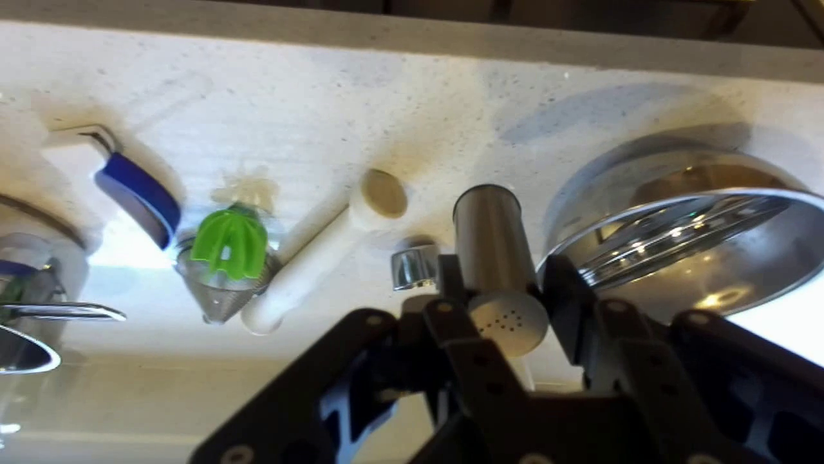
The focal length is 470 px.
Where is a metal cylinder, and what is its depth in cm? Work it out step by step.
Pixel: (490, 236)
Edges: (456, 249), (524, 234)
Apparent span = sqrt((524 - 456)^2 + (249 - 234)^2) = 70 px
True span ≈ 2.8 cm
Depth = focal length * true span / apparent span = 470 * 2.8 / 70 = 18.8 cm
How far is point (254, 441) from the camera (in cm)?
8.1
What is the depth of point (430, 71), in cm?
28.4
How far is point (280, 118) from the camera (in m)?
0.32
